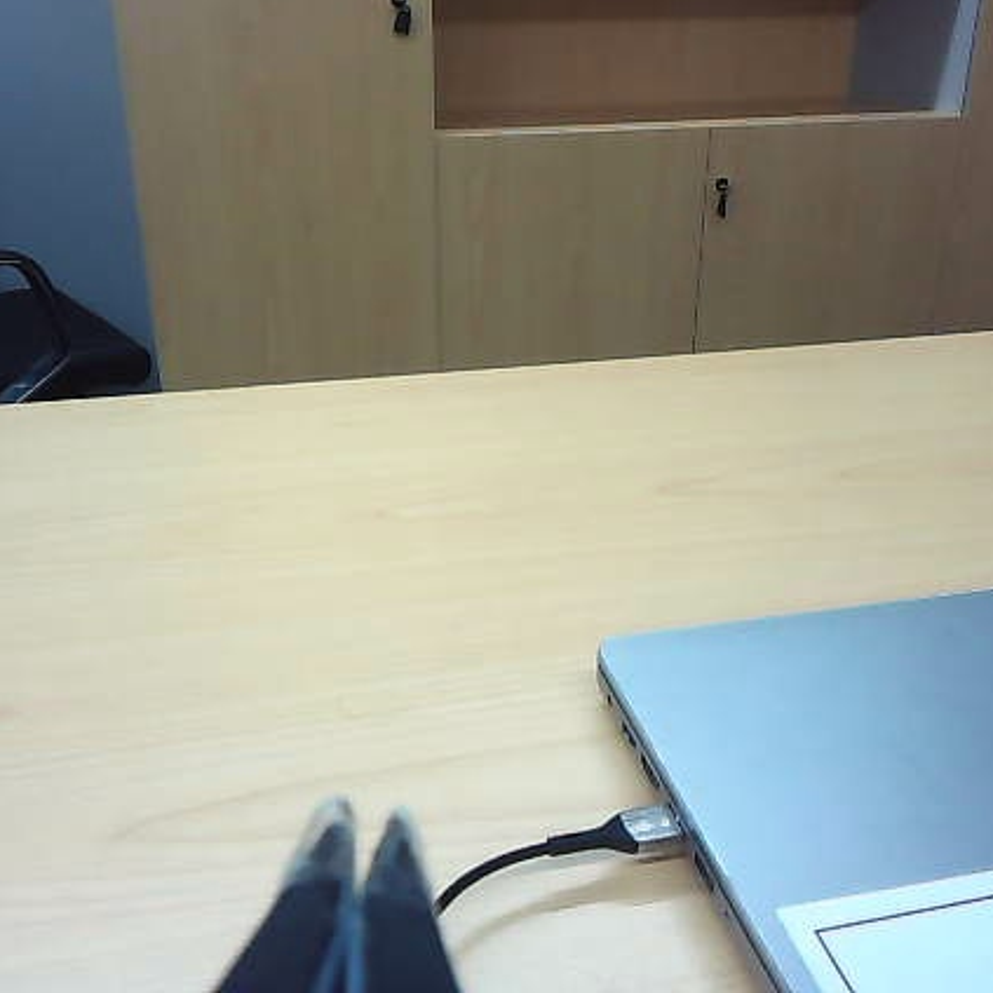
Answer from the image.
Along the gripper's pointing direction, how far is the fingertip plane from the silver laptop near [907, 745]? 7.5 in
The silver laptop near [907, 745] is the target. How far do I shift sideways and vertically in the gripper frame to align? right 5.9 in; down 7.0 in
